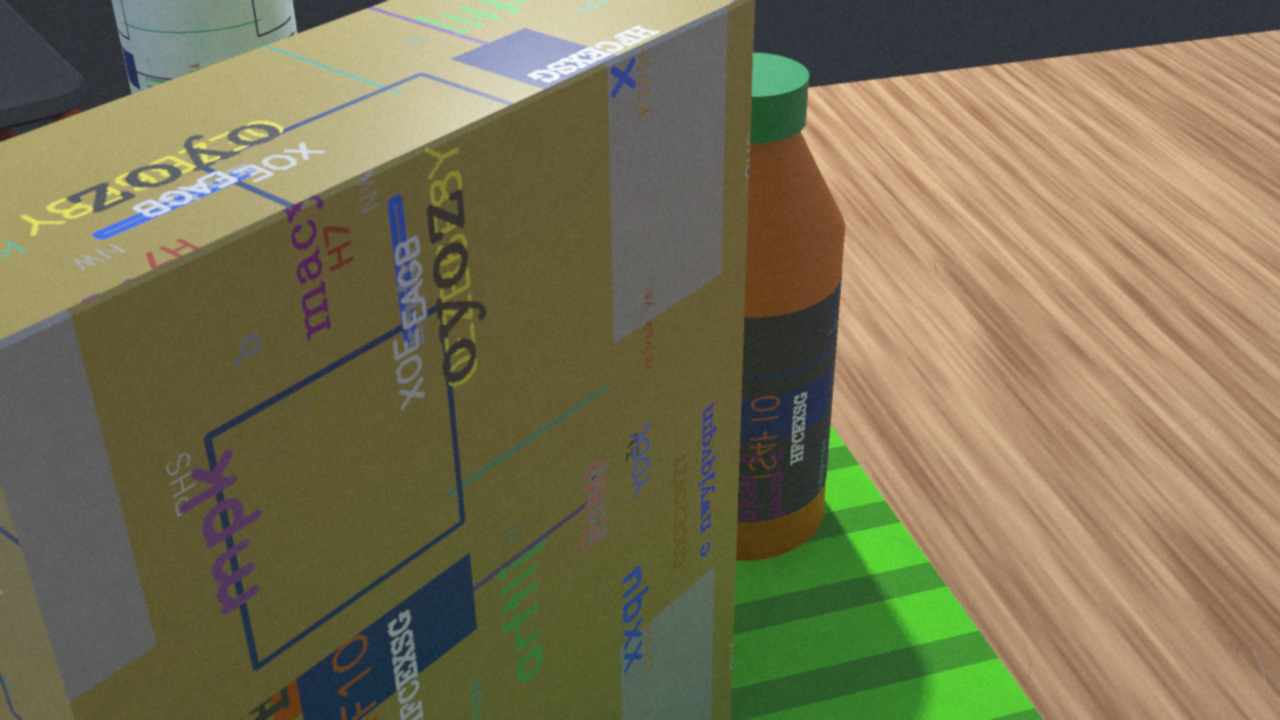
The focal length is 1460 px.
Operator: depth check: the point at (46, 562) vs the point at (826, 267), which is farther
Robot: point at (826, 267)
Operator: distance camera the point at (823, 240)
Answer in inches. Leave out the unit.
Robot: 15.4
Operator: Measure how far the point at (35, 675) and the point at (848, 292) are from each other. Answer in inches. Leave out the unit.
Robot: 16.1
